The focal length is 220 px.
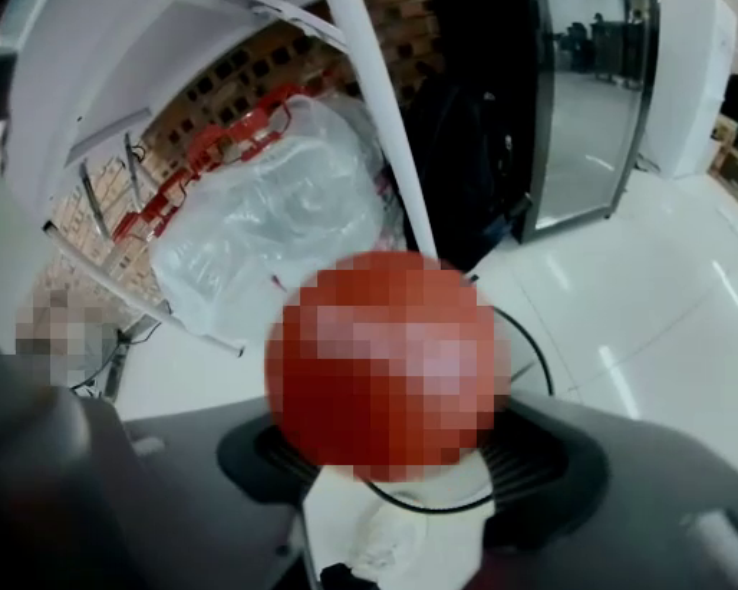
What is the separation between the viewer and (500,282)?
1.603 feet

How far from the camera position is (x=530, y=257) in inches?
18.74

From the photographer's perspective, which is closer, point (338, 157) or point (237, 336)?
point (338, 157)

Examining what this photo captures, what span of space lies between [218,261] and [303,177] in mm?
232

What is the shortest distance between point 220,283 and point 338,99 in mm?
476

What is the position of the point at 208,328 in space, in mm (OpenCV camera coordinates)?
(-315, 66, 388)

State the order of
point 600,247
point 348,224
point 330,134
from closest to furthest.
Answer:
point 330,134, point 348,224, point 600,247

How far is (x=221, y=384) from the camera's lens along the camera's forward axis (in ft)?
2.41

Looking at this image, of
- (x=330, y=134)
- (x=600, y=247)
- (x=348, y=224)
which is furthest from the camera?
(x=600, y=247)

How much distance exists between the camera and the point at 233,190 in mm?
242

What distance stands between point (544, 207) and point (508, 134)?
0.22 meters

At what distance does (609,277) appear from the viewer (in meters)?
0.35

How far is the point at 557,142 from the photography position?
0.865 ft

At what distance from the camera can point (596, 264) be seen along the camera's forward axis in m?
0.38

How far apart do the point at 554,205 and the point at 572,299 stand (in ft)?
0.78

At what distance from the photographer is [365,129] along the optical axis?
18.12 inches

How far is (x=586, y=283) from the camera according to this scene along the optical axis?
14.97 inches

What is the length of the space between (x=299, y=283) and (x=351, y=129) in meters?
0.25

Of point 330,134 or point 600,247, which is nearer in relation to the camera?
point 330,134

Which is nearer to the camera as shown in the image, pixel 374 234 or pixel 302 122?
pixel 302 122

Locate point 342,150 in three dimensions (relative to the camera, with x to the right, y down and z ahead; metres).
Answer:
(-0.040, -0.185, 0.248)

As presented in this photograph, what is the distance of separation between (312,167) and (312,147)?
0.03 m

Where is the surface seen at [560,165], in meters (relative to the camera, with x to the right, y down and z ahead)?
(0.394, -0.275, 0.302)
